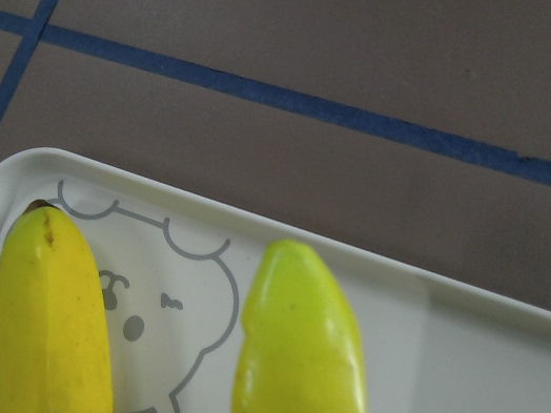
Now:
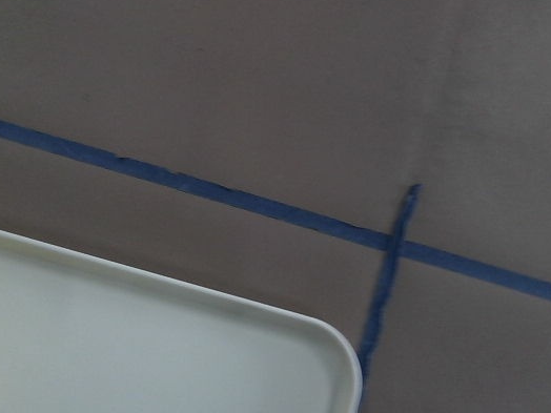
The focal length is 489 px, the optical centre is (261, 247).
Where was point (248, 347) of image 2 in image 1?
out of view
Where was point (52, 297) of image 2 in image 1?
[365, 325]
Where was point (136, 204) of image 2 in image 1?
[482, 205]
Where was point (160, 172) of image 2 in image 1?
[517, 163]
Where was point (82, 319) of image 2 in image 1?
[407, 361]
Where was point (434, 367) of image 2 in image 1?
out of view
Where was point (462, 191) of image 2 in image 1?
out of view
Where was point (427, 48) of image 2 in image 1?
out of view
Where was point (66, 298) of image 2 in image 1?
[385, 329]
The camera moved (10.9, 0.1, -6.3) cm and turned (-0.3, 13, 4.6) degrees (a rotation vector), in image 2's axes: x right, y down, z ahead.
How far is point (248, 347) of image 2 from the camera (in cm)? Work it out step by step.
In image 1: out of view, so can't triangulate
Depth: about 25.4 cm
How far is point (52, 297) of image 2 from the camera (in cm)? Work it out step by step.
In image 1: (365, 325)
Lens distortion: small
With the camera's turn undone = (365, 325) rotated by (0.3, -13, -4.6) degrees = (258, 317)
Disparity in x = 258 - 52 = 206 px
Pixels from centre = 258 - 261 = -3 px
Depth = (focal length * move right - pixels from centre * move ahead) / disparity = (489 * 10.9 - (-3) * (-6.3)) / 206 = (5330.1 - 18.9) / 206 = 5311.2 / 206 = 25.8 cm
